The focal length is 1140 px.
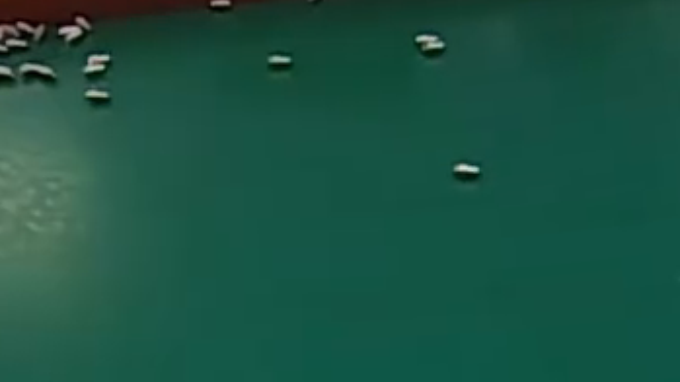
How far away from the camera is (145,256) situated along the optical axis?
466 millimetres

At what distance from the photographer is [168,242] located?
18.71 inches

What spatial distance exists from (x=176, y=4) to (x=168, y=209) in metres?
0.12

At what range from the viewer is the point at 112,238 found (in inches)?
18.33

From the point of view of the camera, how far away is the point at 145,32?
1.784 ft

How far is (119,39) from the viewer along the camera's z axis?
1.769 ft

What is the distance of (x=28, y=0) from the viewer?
0.56 m

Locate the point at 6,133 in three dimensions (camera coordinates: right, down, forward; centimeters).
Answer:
(-14.5, -2.5, 49.5)

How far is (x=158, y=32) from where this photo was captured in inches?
21.49

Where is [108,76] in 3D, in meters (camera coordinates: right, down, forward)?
(-0.106, -0.052, 0.519)

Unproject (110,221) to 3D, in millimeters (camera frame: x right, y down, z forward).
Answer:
(-95, 12, 472)

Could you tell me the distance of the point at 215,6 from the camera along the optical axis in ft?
1.84

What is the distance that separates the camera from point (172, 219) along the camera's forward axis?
0.48 meters
